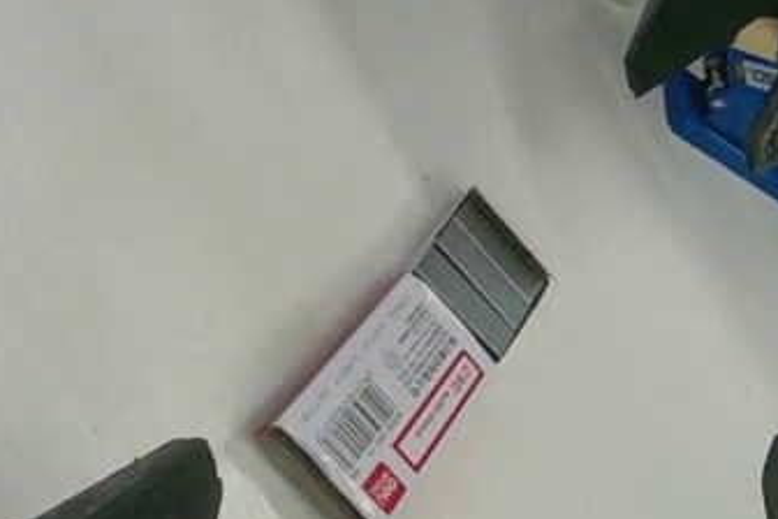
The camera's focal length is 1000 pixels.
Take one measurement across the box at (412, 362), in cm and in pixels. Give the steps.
Actual size ≈ 3.8 cm
Edges: (364, 320), (468, 411)
Apparent size = sqrt((468 - 364)^2 + (411 - 320)^2) = 138 px
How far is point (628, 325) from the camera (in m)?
0.355
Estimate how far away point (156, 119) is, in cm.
25.0
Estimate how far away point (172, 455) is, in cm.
13.2
